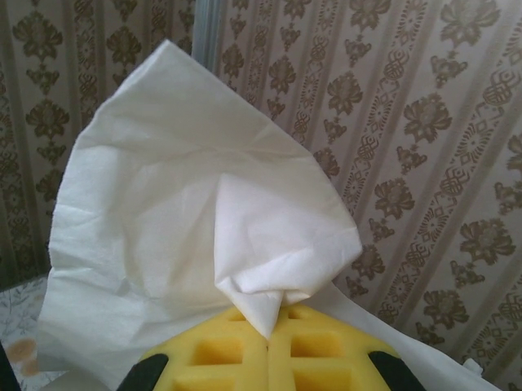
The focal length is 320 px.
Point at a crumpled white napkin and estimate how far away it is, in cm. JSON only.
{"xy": [195, 212], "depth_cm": 8.0}
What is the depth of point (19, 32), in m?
0.488
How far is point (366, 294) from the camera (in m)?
0.605
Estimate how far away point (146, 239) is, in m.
0.081
